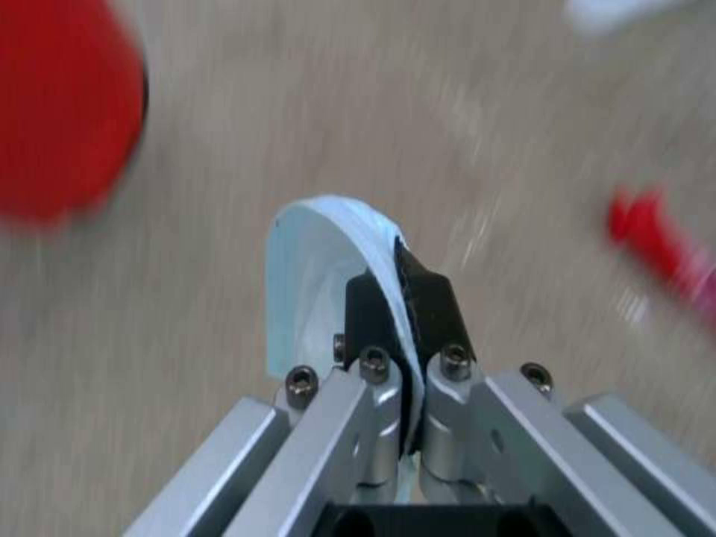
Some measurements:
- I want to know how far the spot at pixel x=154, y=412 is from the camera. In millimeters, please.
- 366 millimeters
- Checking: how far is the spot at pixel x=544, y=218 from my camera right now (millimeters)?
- 465 millimeters
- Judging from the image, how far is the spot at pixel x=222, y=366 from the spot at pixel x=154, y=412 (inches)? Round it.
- 3 inches
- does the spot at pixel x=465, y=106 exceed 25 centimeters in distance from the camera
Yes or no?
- yes
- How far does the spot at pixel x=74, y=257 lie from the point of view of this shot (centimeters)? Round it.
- 41 centimeters
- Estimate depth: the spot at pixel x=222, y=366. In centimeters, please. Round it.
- 38 centimeters
